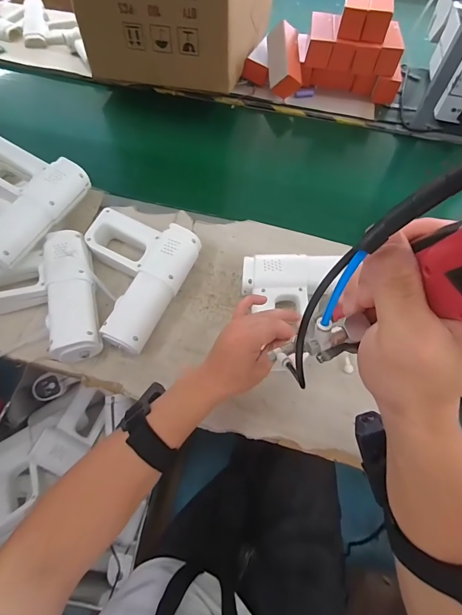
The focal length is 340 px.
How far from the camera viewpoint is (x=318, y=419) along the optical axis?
1.636 feet

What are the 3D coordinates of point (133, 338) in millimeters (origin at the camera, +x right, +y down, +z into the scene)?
(-138, 39, 487)

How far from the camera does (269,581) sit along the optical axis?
53.6cm

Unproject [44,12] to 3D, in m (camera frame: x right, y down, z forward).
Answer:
(-0.614, -0.972, 0.985)

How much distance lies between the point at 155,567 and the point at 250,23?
3.798 feet

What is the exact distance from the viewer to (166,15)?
651 mm

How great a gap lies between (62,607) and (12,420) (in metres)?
0.65

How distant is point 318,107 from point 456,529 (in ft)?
2.99

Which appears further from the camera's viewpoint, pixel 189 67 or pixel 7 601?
pixel 189 67

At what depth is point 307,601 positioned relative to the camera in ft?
1.74

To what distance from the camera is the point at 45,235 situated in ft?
1.79

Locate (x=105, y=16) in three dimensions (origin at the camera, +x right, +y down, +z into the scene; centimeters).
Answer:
(-28.6, -66.3, 68.2)

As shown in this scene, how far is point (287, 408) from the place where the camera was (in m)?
0.51

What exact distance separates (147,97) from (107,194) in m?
0.45

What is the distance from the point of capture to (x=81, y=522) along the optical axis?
0.34 metres

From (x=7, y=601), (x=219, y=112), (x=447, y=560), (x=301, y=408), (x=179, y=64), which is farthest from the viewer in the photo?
(x=219, y=112)

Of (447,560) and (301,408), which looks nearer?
(447,560)

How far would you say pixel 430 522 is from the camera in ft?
0.71

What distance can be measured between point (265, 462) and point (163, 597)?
0.756 feet

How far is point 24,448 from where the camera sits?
2.462 feet

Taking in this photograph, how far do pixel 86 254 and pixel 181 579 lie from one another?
0.48 metres

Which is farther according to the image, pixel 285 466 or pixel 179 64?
pixel 179 64

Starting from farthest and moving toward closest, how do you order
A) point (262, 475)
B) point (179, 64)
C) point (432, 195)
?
point (179, 64)
point (262, 475)
point (432, 195)
